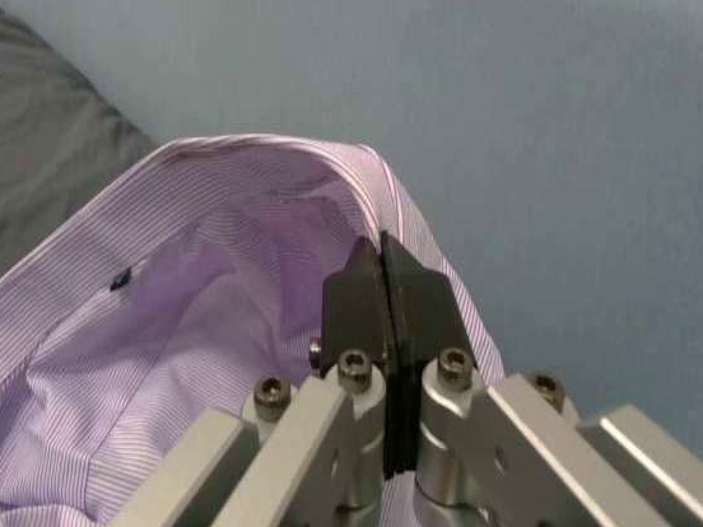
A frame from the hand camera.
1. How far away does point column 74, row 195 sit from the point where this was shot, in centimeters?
Relative to the camera, point column 74, row 195 sits at a depth of 46.5 cm.
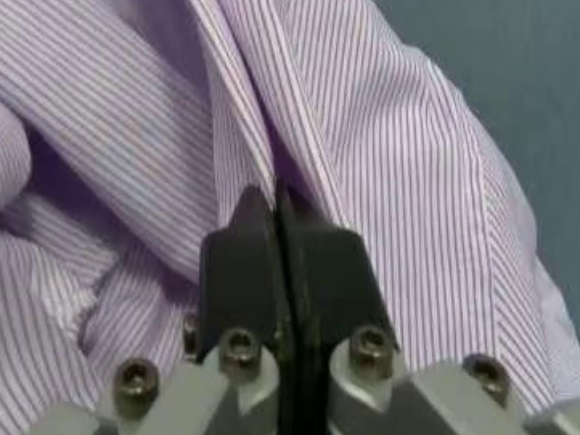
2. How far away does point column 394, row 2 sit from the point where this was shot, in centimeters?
Relative to the camera, point column 394, row 2 sits at a depth of 39.6 cm.
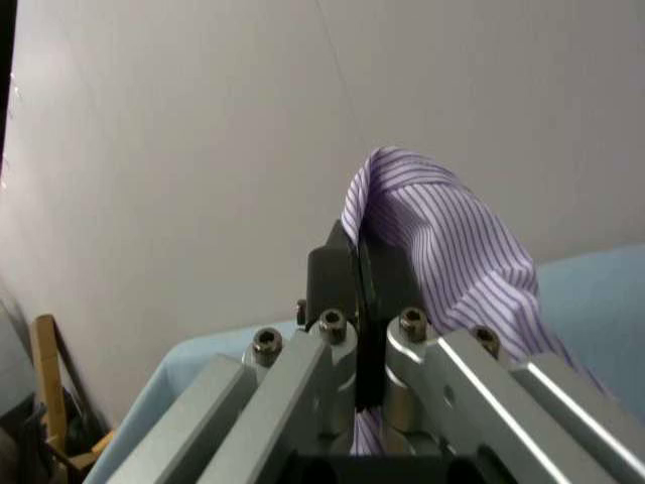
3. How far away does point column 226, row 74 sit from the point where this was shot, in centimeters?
Relative to the camera, point column 226, row 74 sits at a depth of 73.3 cm.
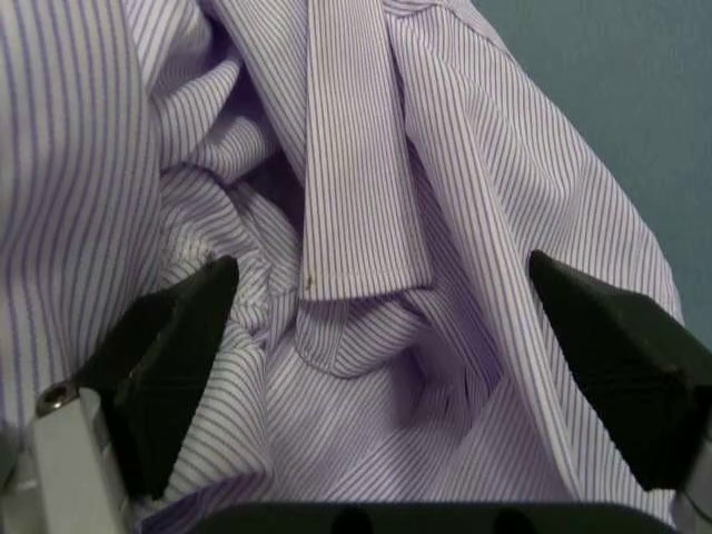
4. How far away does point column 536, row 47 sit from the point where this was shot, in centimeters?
Relative to the camera, point column 536, row 47 sits at a depth of 34.0 cm.
